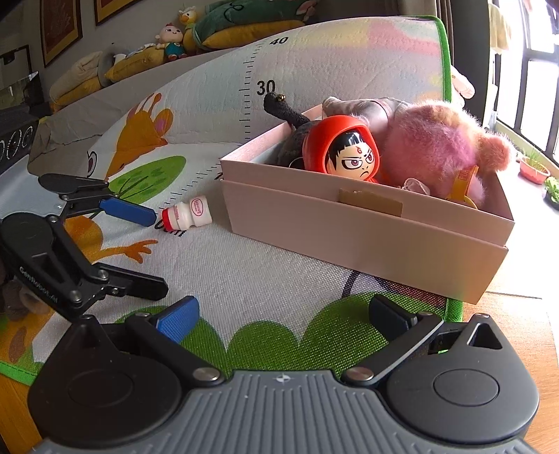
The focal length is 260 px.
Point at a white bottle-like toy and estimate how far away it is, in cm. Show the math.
Location: (181, 216)
Opposite edges: (182, 202), (189, 228)
Size in the image = sqrt((189 - 182)**2 + (228 - 202)**2) = 27 px
True size ~ 2.4 cm
Distance = focal length * true size / size in the image = 260 * 2.4 / 27 = 23.1 cm
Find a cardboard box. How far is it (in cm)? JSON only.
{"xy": [422, 241], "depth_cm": 13.5}
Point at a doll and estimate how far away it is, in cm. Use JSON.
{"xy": [169, 37], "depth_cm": 92.9}
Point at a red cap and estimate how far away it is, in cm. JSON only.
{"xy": [317, 142], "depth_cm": 15.1}
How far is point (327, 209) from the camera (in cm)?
15.7
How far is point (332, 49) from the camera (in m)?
0.297
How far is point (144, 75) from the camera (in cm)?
98.3
